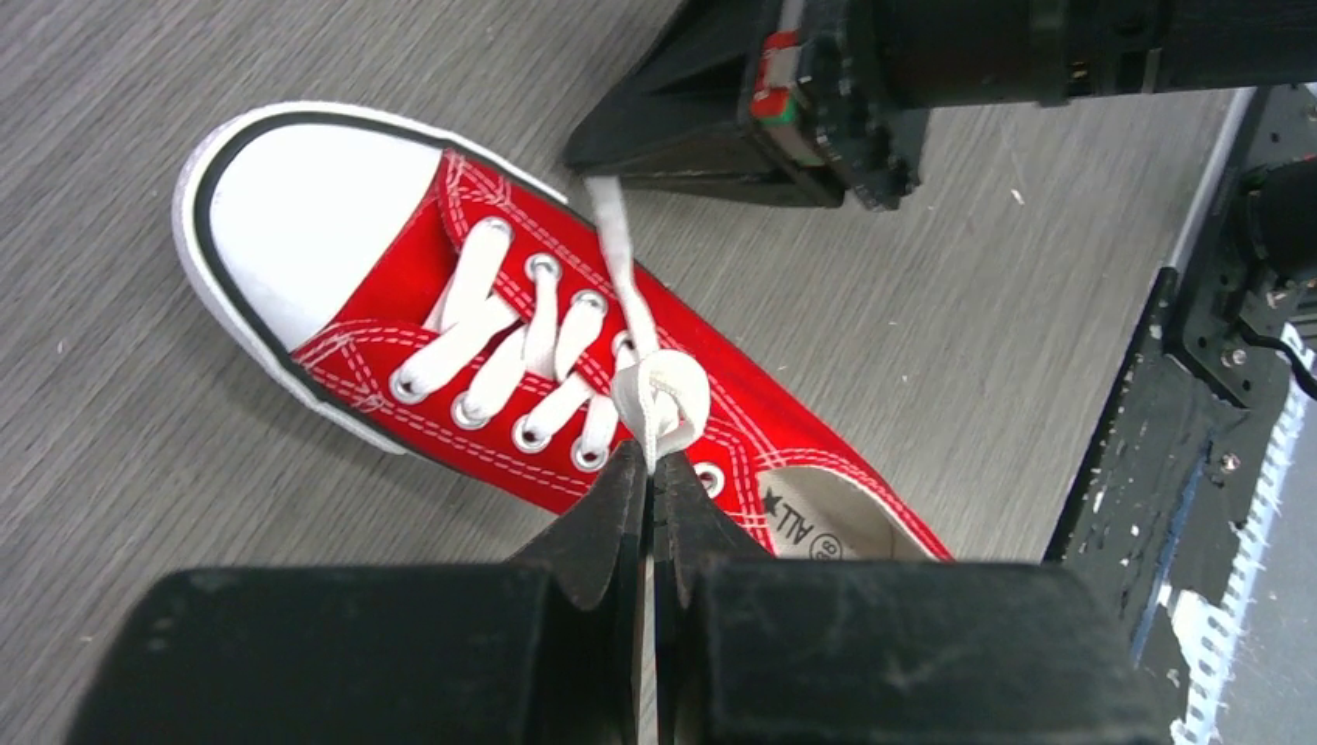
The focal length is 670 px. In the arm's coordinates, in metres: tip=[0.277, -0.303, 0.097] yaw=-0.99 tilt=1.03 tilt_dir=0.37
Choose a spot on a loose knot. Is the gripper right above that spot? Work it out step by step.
Loose knot: pixel (662, 395)
Where the gripper would land: (565, 457)
Gap right in the picture ≈ -0.005 m (measured parallel to the ground, though from here the point appears right of the landing spot)
Gap up in the picture ≈ 0.011 m
Picture right, in the arm's axes = (cos(yaw), sin(yaw)) = (cos(-0.99), sin(-0.99)) = (0.549, -0.836)
Picture up, in the arm's axes = (-sin(yaw), cos(yaw)) = (0.836, 0.549)
Move = gap right × picture right + gap up × picture up = -0.005 × (0.549, -0.836) + 0.011 × (0.836, 0.549) = (0.006, 0.010) m
New position = tip + move = (0.277, -0.303) + (0.006, 0.010) = (0.283, -0.293) m
Distance to move = √(0.006² + 0.010²) = 0.012 m
Lined up (within 0.02 m)? 0.012 < 0.02, so yes
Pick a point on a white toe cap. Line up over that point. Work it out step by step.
White toe cap: pixel (305, 213)
Where the gripper would land: (565, 457)
Gap right in the picture ≈ -0.076 m
Gap up in the picture ≈ 0.059 m
Picture right, in the arm's axes = (cos(yaw), sin(yaw)) = (cos(-0.99), sin(-0.99)) = (0.549, -0.836)
Picture up, in the arm's axes = (-sin(yaw), cos(yaw)) = (0.836, 0.549)
Move = gap right × picture right + gap up × picture up = -0.076 × (0.549, -0.836) + 0.059 × (0.836, 0.549) = (0.008, 0.096) m
New position = tip + move = (0.277, -0.303) + (0.008, 0.096) = (0.285, -0.207) m
Distance to move = √(0.008² + 0.096²) = 0.096 m
Lined up already (within 0.02 m)? 0.096 ≥ 0.02, so no
